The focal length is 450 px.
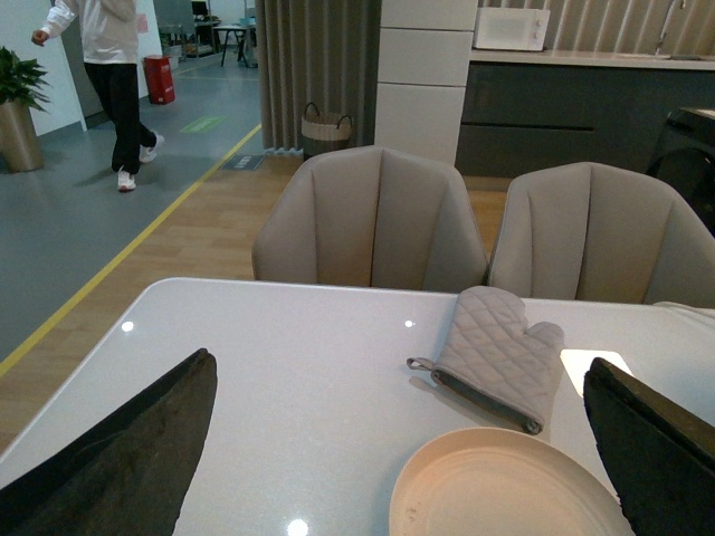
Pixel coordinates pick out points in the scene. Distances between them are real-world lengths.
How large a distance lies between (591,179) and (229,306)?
0.733 m

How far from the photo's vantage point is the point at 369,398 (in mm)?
560

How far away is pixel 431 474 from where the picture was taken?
1.490ft

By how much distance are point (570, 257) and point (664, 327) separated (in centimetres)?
23.7

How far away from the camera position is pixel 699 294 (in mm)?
816

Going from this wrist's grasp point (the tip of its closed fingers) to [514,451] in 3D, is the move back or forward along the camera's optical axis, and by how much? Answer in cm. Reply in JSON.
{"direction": "forward", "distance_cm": 37.2}

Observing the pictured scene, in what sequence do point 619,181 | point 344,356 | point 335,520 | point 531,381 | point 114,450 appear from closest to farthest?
1. point 114,450
2. point 335,520
3. point 531,381
4. point 344,356
5. point 619,181

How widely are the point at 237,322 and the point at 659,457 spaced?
66.4cm

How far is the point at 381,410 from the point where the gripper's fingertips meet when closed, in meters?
0.466

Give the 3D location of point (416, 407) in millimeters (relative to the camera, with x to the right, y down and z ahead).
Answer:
(73, 163, 548)

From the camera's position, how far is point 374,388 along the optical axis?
57.6cm

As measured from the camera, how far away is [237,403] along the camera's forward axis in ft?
1.800

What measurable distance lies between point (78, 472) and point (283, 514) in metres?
0.417

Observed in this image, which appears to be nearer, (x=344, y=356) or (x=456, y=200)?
(x=344, y=356)

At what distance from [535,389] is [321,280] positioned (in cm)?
56.8

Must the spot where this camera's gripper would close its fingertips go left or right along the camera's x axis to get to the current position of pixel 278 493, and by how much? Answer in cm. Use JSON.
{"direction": "left", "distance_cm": 8.8}

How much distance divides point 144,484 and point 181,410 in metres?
0.014

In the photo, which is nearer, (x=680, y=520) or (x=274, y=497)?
(x=680, y=520)

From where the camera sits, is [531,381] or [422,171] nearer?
[531,381]

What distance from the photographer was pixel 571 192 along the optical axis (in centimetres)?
87.8

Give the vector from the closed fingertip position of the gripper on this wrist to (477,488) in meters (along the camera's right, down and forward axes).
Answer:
(0.112, 0.194, 0.344)

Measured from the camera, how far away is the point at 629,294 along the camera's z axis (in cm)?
91.1

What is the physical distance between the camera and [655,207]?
863 millimetres

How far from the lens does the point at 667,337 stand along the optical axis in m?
0.686

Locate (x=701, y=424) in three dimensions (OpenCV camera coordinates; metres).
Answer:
(0.060, 0.026, 0.077)

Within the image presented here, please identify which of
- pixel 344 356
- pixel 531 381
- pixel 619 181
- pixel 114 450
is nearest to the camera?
pixel 114 450

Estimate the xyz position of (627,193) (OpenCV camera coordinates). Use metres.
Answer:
(0.531, -0.158, 0.869)
